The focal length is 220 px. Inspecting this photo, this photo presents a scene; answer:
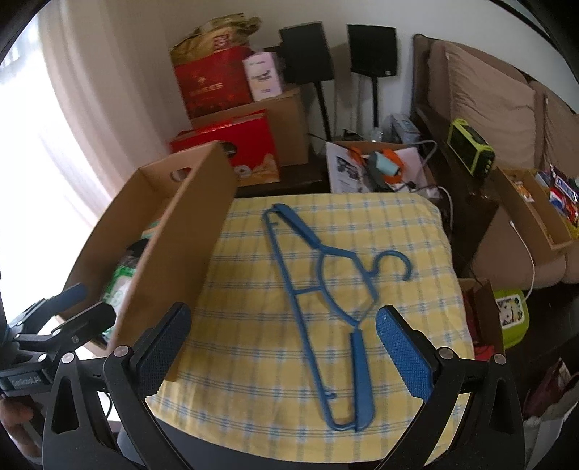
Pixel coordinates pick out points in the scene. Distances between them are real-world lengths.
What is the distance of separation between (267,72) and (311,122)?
0.43 m

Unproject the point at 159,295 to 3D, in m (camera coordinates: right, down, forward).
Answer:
(-0.145, 0.065, 0.225)

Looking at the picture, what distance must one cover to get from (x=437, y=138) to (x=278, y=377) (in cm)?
76.2

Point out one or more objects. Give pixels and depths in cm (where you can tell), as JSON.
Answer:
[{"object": "blue plastic hanger", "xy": [326, 311]}, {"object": "yellow checked tablecloth", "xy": [409, 231], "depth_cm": 30.0}, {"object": "sofa", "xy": [499, 105]}, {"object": "cluttered side table", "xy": [289, 176], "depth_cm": 74.7}]

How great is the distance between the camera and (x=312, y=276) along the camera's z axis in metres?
0.29

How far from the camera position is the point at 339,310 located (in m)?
0.24

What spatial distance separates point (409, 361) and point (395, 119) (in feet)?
3.40

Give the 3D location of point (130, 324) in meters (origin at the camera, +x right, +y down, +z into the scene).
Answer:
(-0.158, 0.087, 0.177)

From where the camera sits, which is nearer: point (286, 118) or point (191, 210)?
point (191, 210)

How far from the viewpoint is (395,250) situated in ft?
0.95

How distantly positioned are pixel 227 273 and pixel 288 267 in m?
0.09

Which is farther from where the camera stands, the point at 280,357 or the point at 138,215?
the point at 138,215

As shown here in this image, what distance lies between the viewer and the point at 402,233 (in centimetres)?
30.2

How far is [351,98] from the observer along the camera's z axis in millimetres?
846

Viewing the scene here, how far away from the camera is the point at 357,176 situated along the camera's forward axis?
661 millimetres

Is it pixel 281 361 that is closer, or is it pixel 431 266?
pixel 281 361

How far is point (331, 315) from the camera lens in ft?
0.83

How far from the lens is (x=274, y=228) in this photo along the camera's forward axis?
1.173ft
